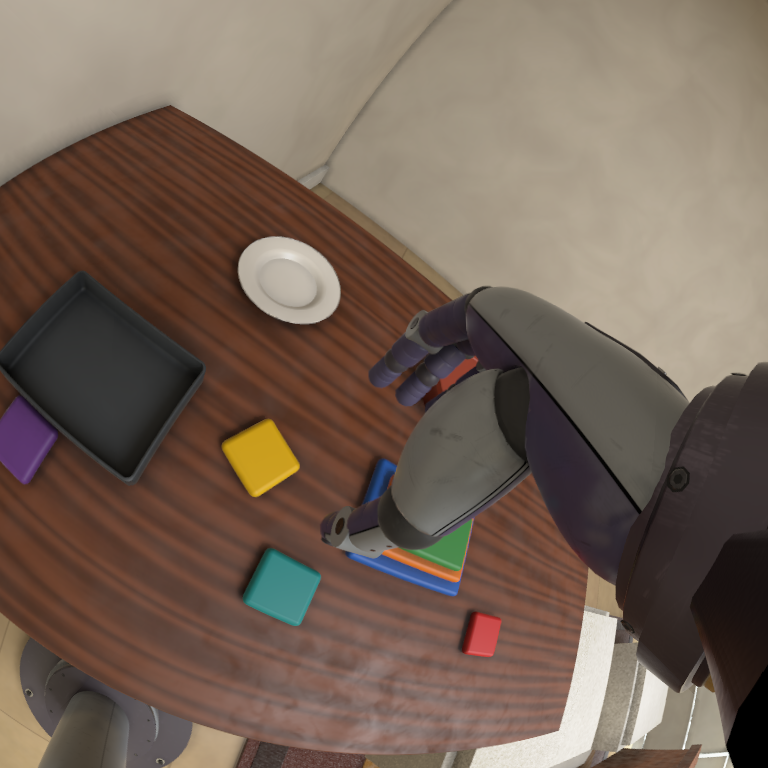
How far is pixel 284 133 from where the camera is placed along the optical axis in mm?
1000

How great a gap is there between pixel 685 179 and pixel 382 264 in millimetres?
1965

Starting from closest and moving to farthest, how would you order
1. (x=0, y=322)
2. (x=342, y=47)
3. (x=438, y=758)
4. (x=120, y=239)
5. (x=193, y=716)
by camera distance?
(x=193, y=716) < (x=0, y=322) < (x=120, y=239) < (x=438, y=758) < (x=342, y=47)

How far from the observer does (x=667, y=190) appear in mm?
1236

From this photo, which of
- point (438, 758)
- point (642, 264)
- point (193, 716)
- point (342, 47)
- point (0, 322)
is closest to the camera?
point (193, 716)

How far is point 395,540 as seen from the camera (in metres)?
0.102

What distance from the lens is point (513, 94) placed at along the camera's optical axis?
3.982 feet

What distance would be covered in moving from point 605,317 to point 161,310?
244.5 centimetres

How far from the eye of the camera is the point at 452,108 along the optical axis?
1371mm

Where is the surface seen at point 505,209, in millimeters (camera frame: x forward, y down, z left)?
(1722, -993, -692)

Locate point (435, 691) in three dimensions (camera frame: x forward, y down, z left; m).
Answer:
(0.295, 0.366, -0.061)

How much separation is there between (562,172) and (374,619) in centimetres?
202.3

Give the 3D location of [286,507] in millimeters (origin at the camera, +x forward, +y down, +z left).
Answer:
(311, 119, 94)

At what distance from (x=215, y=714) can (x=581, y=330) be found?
37.6cm

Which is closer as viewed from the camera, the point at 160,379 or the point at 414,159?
the point at 160,379

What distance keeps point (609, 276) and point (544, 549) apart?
195.0 centimetres

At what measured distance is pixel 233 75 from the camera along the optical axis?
503mm

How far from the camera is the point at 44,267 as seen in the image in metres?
0.233

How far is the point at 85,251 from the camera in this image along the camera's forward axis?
270mm

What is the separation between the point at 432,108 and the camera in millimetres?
1399

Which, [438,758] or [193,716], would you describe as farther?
[438,758]

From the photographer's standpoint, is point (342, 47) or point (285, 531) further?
point (342, 47)

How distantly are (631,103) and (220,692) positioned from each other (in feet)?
7.525
